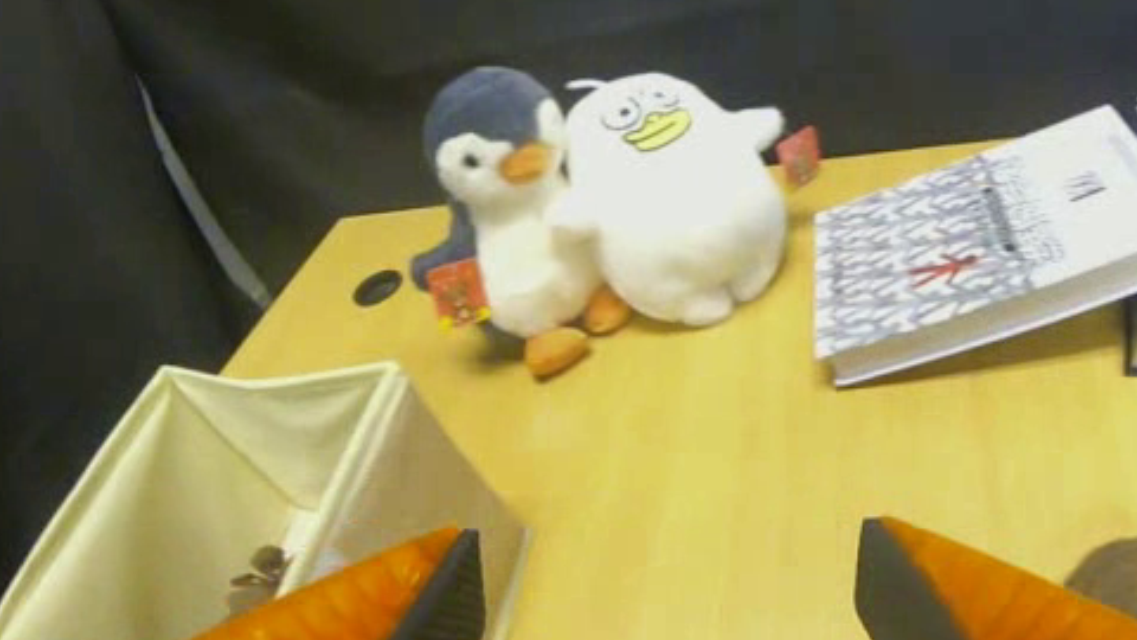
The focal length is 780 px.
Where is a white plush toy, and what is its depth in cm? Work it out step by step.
Location: (673, 197)
Opposite edges: (569, 178), (785, 222)
Span in pixels = sqrt((785 - 569)^2 + (222 - 178)^2) = 220 px
True span ≈ 15.8 cm
Distance = focal length * true span / span in pixels = 780 * 15.8 / 220 = 56.0 cm
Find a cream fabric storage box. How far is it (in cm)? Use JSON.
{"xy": [304, 463], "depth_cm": 40.7}
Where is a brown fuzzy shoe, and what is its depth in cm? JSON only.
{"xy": [1126, 577], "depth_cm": 26.0}
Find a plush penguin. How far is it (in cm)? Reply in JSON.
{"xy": [493, 119], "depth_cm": 50.5}
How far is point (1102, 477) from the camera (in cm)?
36.1
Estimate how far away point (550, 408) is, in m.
0.533
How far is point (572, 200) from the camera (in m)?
0.534
